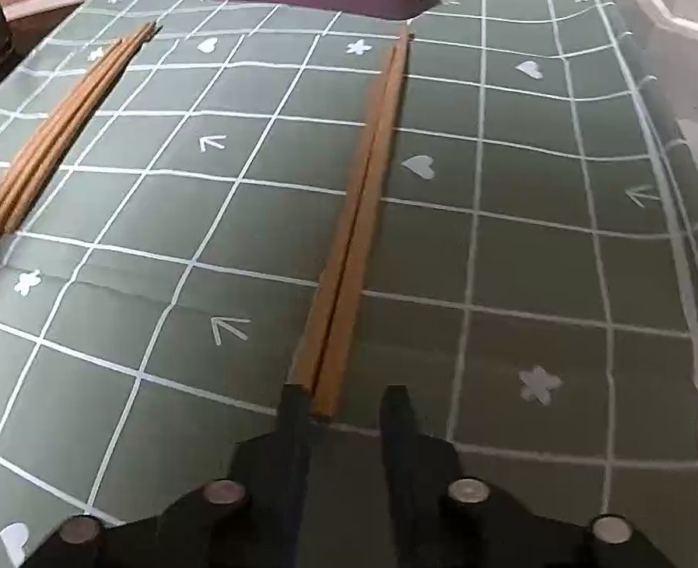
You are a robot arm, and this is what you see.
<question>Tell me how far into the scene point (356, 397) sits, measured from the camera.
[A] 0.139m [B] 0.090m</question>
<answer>[A]</answer>
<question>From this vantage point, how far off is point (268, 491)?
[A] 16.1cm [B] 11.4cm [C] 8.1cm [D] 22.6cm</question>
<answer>[C]</answer>
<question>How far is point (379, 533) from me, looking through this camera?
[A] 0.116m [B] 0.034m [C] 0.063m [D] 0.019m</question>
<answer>[A]</answer>
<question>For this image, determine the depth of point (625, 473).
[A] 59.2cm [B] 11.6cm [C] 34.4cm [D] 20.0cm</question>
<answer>[B]</answer>
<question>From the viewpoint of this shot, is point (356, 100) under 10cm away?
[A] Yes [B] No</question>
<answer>[B]</answer>
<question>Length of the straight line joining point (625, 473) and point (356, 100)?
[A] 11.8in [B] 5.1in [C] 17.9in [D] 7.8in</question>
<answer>[D]</answer>
